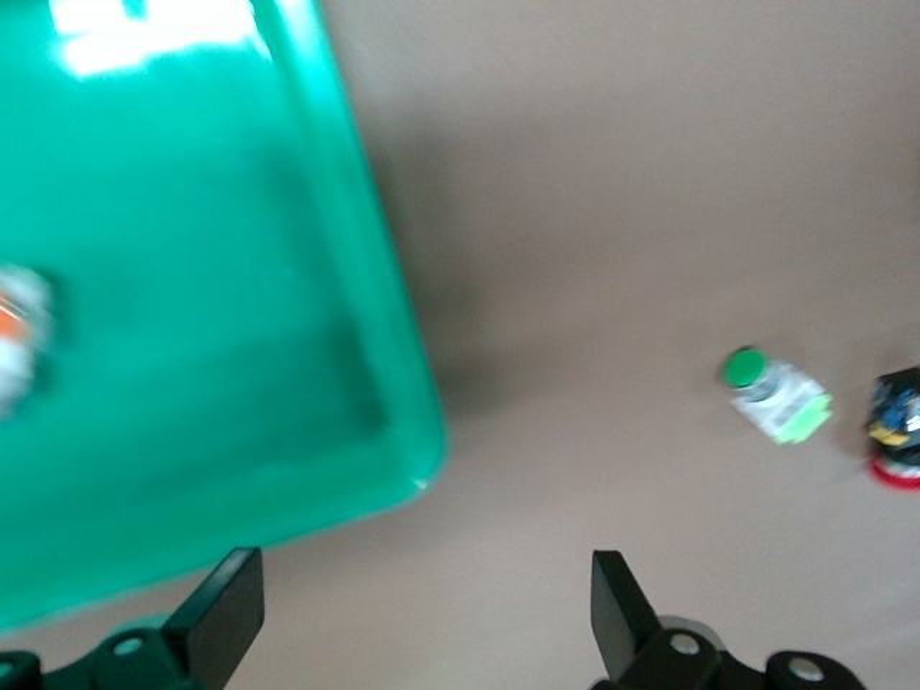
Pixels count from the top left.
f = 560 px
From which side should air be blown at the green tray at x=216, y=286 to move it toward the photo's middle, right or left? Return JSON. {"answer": "left"}
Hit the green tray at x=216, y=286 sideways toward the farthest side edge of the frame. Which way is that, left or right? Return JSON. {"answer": "right"}
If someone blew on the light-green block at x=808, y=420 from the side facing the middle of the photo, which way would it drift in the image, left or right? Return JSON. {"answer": "right"}
